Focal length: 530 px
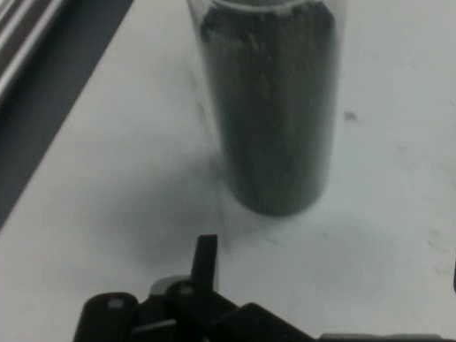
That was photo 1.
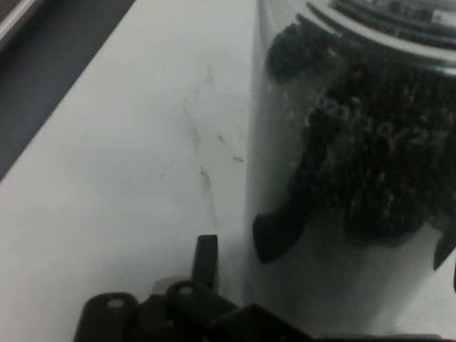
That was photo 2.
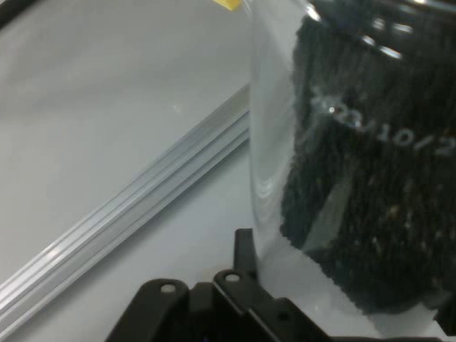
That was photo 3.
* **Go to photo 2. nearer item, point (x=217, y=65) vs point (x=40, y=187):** Point (x=40, y=187).
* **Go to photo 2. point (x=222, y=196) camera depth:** 253 millimetres.
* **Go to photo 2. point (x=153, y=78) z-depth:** 295 millimetres.
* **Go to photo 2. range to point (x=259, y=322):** 113 millimetres.
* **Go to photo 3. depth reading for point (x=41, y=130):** 1148 millimetres.
